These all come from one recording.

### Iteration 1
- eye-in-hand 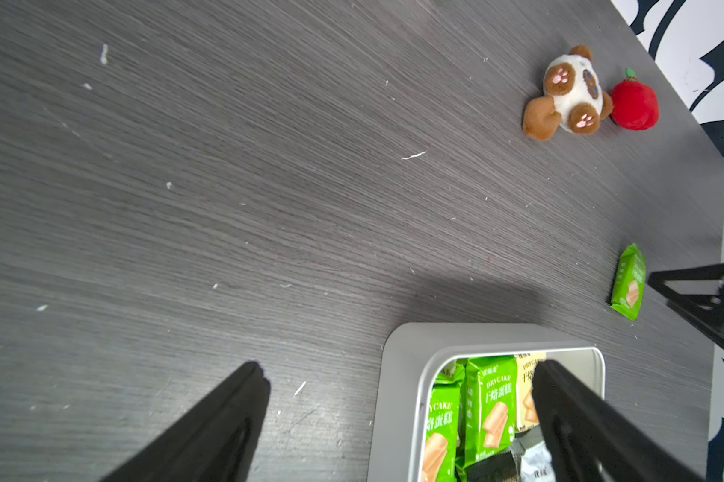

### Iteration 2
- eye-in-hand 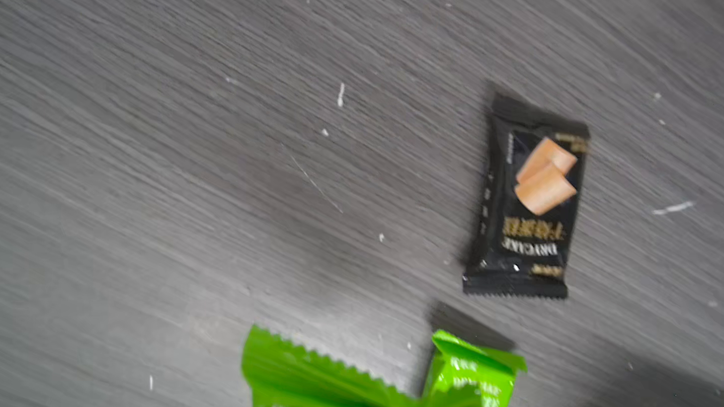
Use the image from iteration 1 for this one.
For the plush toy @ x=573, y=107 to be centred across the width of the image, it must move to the left.
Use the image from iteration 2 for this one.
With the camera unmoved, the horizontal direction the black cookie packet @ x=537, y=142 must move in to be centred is left.
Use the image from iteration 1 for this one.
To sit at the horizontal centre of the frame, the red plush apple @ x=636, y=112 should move left.
